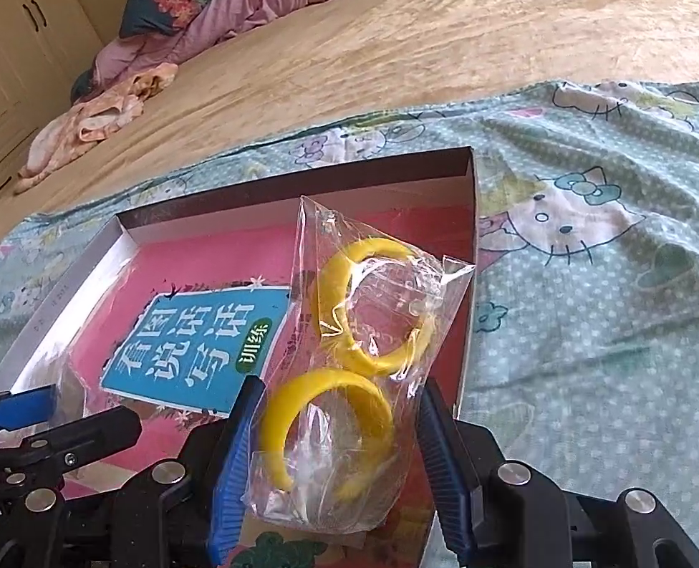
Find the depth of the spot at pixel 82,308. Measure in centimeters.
30.6

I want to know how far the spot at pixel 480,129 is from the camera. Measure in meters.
0.304

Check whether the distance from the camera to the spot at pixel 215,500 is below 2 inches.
No

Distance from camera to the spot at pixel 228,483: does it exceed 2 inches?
Yes

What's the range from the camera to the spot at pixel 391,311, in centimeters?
12.4

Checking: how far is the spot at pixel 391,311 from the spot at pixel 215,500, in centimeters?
7.2

